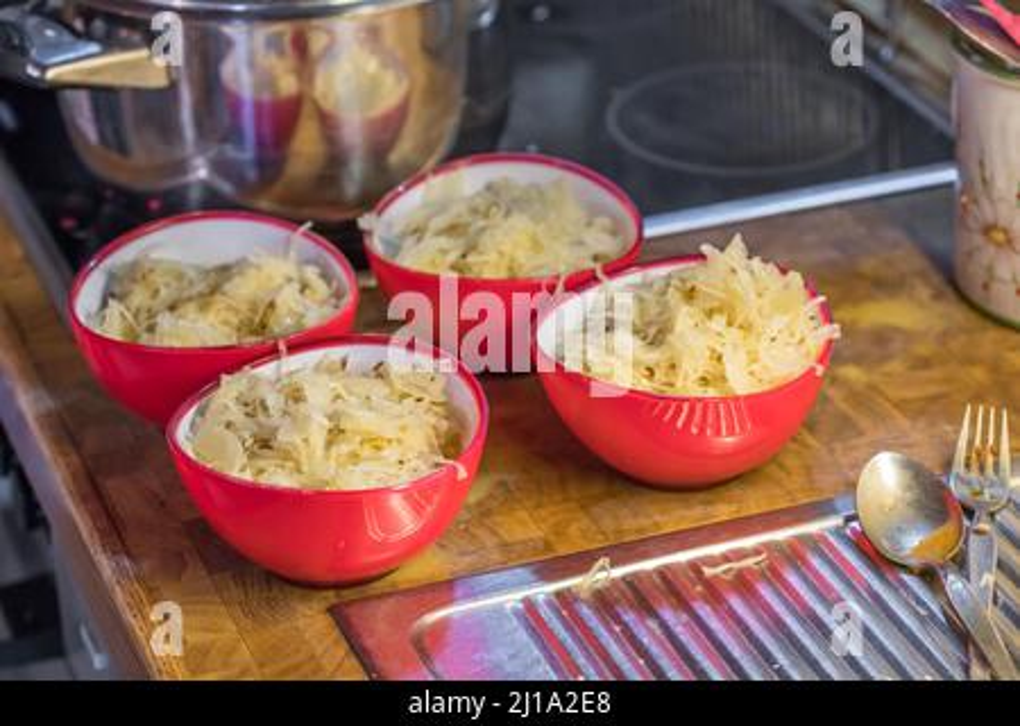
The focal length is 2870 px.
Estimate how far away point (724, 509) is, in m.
1.28
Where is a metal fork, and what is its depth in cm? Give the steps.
Pixel: (982, 504)
Edges: (980, 679), (982, 407)
Apparent size = sqrt((982 - 980)^2 + (679 - 407)^2) = 272 px
Real size: about 12.0 cm
Distance from the camera = focal length * real size / apparent size = 2870 * 12.0 / 272 = 126.6 cm
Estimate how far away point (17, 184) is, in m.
1.56
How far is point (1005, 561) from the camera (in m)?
1.23
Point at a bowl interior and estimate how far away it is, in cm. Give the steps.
Pixel: (363, 364)
Edges: (189, 407), (468, 377)
Apparent size = sqrt((468 - 189)^2 + (407 - 377)^2) = 281 px
Real size: about 12.3 cm
Distance from the camera = focal length * real size / apparent size = 2870 * 12.3 / 281 = 125.6 cm
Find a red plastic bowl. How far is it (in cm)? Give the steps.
Pixel: (345, 513)
Edges: (214, 527), (483, 439)
Apparent size = sqrt((483 - 214)^2 + (527 - 439)^2) = 283 px
Real size: about 11.9 cm
Distance from the camera = focal length * real size / apparent size = 2870 * 11.9 / 283 = 120.7 cm
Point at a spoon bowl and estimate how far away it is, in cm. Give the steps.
Pixel: (907, 511)
Edges: (869, 461), (948, 561)
Apparent size = sqrt((948 - 869)^2 + (561 - 461)^2) = 127 px
Real size: about 5.5 cm
Distance from the camera = focal length * real size / apparent size = 2870 * 5.5 / 127 = 124.3 cm
